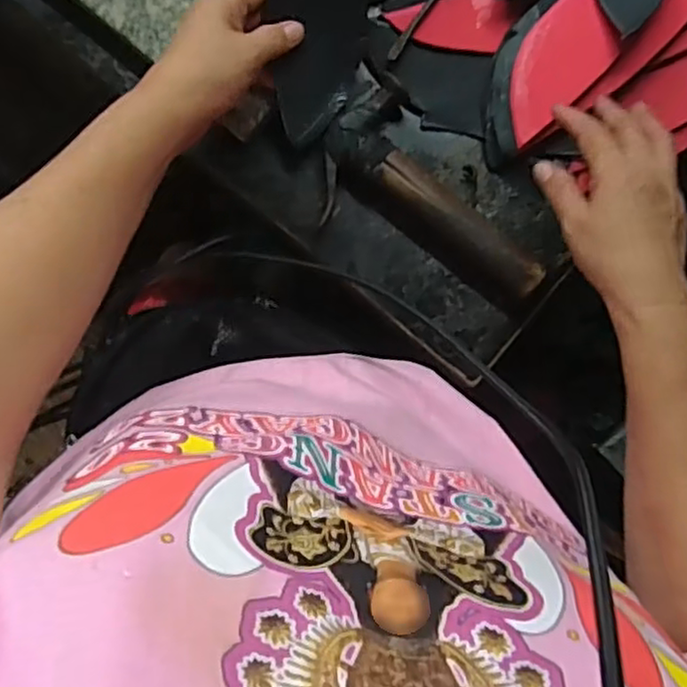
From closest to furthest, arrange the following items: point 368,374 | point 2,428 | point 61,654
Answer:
point 61,654 < point 2,428 < point 368,374

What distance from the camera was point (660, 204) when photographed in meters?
0.395

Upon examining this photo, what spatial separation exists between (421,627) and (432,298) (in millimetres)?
294

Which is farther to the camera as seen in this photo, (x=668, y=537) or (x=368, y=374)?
(x=368, y=374)

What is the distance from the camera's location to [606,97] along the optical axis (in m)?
0.456

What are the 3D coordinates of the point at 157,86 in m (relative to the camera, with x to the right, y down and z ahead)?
(-0.104, -0.144, 0.374)

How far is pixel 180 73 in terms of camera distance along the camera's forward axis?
1.250 ft

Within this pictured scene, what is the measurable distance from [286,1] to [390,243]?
17.8cm

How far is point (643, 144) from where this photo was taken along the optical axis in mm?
416

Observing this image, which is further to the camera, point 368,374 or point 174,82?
point 368,374

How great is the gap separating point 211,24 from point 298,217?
0.469 ft

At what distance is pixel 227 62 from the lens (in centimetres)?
39.8

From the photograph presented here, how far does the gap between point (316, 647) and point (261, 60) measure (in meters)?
0.340

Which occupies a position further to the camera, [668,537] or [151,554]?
[668,537]

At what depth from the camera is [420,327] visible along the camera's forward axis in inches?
19.72

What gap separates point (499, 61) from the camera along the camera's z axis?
0.474 meters

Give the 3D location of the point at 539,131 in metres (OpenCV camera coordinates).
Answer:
(0.137, -0.149, 0.462)

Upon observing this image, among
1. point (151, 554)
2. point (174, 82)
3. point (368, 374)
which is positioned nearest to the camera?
point (151, 554)

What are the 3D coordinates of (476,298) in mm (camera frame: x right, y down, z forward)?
(98, -34, 494)

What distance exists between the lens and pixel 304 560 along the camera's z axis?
0.806 ft

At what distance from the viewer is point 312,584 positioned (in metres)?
0.235

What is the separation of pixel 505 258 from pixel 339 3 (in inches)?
8.16

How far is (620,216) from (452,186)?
140 millimetres
